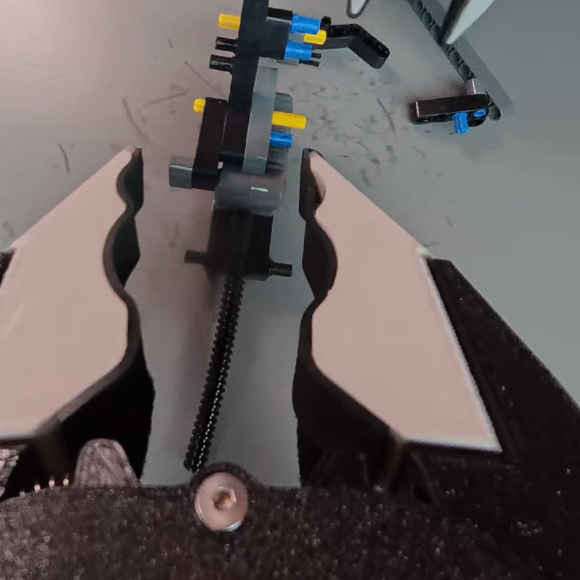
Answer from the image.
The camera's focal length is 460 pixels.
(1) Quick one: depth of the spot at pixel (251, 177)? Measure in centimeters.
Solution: Its depth is about 15.3 cm.
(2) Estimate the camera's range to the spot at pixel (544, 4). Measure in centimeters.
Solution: Roughly 23.4 cm.
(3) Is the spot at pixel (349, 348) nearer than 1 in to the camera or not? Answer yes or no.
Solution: No.
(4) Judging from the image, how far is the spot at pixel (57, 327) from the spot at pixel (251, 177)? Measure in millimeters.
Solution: roughly 93 mm
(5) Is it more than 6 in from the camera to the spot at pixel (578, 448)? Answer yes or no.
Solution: No.
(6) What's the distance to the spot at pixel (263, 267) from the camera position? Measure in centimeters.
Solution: The spot at pixel (263, 267) sits about 17.0 cm away.
